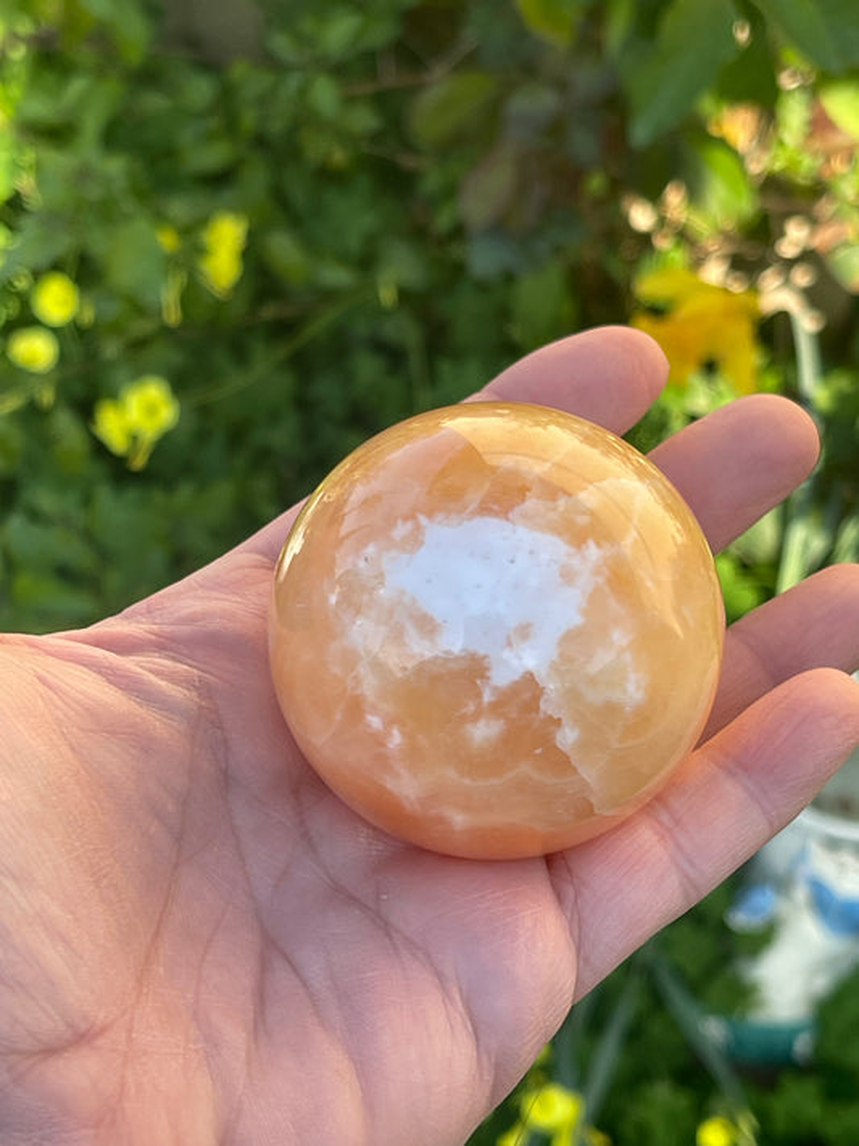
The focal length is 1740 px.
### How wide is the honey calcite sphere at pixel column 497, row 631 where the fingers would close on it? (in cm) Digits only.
6.4

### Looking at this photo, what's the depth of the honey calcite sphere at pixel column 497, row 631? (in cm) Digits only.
24.1

